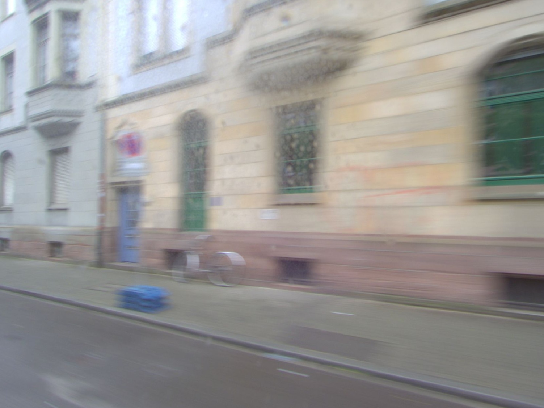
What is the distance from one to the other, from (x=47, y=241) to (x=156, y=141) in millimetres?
5888

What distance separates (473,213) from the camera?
217 inches

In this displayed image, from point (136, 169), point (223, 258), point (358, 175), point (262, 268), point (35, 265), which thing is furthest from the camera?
point (35, 265)

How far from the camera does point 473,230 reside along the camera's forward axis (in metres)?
5.49

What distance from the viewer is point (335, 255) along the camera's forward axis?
6.56 meters

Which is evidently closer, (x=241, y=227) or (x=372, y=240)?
(x=372, y=240)

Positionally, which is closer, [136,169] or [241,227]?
[136,169]

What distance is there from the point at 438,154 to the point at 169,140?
20.4 feet

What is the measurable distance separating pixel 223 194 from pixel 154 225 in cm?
246

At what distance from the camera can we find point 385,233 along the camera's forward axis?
20.2 feet

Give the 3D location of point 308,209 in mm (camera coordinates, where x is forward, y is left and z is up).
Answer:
(6921, -708, -112)

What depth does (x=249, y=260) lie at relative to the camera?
7508 mm

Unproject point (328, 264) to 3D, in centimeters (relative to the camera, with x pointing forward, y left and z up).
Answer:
(660, -105, -108)

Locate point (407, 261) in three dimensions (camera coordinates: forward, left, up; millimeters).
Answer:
(5917, -2233, -924)

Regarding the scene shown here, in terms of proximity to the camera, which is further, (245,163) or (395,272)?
(245,163)

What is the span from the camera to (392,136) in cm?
618

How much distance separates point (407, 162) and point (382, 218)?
99cm

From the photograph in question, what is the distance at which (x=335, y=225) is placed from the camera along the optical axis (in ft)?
21.7

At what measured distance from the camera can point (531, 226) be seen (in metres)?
5.14

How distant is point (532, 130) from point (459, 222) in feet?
17.1

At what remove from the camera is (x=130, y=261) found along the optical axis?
10086 mm

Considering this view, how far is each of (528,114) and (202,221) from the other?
8419mm

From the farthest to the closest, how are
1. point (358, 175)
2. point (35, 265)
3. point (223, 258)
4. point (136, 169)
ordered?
point (35, 265) → point (223, 258) → point (358, 175) → point (136, 169)
